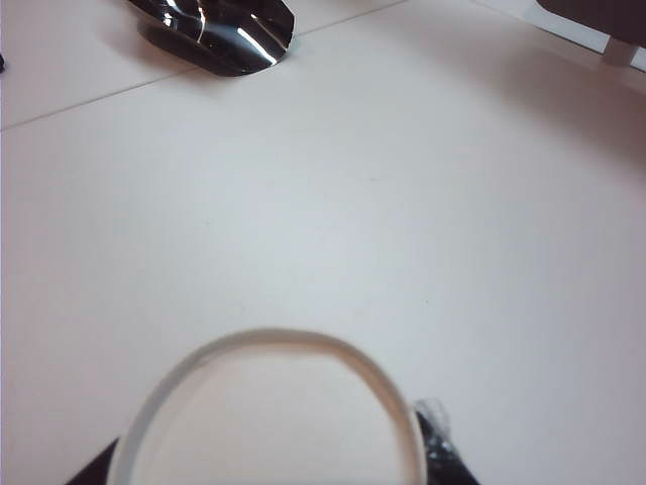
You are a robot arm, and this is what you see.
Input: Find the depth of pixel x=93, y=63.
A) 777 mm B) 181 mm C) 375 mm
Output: C)
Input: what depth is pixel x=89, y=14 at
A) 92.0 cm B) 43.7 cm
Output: B)
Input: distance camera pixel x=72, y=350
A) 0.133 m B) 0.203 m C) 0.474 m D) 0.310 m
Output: B)
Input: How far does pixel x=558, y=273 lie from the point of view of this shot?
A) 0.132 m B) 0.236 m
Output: B)
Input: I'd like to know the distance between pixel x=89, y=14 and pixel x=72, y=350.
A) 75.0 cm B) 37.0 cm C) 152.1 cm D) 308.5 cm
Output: B)
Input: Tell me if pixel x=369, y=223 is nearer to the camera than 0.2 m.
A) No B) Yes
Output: A)
